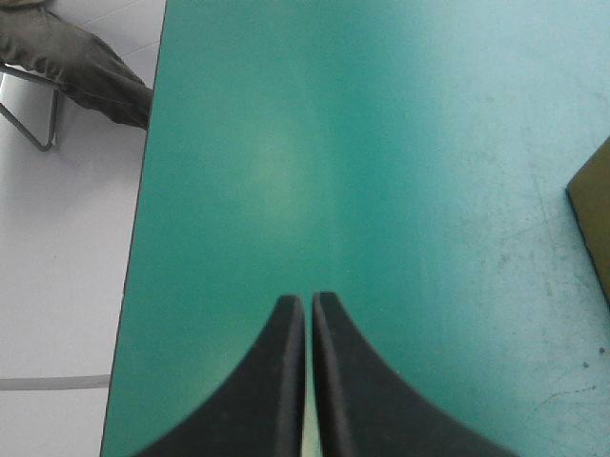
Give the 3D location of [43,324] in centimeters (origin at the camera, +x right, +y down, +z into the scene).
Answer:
(-76.3, 35.4, 141.0)

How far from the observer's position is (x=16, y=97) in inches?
70.66

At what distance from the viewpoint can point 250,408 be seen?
2.76 inches

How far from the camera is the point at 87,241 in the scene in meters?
1.47

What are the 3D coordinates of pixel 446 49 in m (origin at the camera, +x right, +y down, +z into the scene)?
(0.121, -0.129, 0.395)

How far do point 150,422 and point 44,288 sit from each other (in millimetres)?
1287

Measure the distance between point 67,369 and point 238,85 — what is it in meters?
1.20

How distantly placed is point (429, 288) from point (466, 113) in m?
0.14

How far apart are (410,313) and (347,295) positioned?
4.6 centimetres

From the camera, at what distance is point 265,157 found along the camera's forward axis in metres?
0.41

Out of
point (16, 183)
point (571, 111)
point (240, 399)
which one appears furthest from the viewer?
point (16, 183)

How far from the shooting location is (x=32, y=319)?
1428 mm

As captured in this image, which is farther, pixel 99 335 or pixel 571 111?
pixel 99 335

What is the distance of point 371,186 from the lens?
1.219 ft

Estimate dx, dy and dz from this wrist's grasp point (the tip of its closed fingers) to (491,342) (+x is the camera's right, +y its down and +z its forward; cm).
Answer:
(12.1, 5.7, 18.7)

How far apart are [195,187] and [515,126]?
0.878 ft

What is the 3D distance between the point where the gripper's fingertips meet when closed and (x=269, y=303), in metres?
0.25

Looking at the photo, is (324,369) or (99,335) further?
(99,335)

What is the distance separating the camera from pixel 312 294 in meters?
0.35

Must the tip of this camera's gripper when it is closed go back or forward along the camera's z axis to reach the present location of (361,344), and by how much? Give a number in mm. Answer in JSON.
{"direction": "back", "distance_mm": 29}

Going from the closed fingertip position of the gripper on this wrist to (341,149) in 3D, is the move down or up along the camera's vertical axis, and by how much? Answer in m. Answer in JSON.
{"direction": "up", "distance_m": 0.077}

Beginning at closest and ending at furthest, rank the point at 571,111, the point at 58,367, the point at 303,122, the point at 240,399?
the point at 240,399, the point at 571,111, the point at 303,122, the point at 58,367

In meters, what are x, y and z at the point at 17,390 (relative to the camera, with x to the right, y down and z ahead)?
(-0.802, 0.527, 1.346)

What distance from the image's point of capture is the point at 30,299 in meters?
1.46

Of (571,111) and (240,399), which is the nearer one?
(240,399)

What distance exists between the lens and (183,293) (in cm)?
39.1

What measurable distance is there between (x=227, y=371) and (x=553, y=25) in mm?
368
